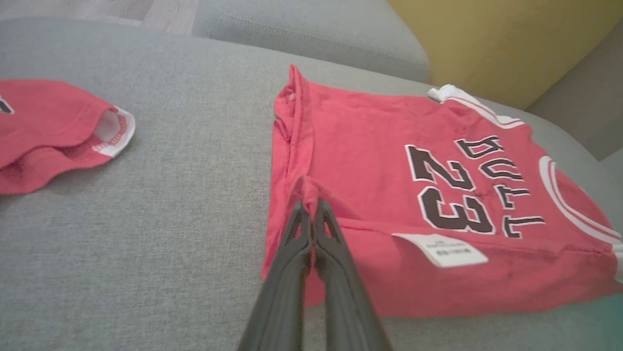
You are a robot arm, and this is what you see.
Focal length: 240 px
Which of the point at (299,80) and the point at (504,143) is the camera farther from?
the point at (504,143)
How far off is the point at (399,292) from whoever took this picture?
130mm
Determine whether the point at (375,23) or the point at (314,116) is closer to the camera.
the point at (314,116)
From this vantage point, how far off is the point at (49,290)?
113mm
How far off is the point at (216,124) from whoever took this picture?
208mm
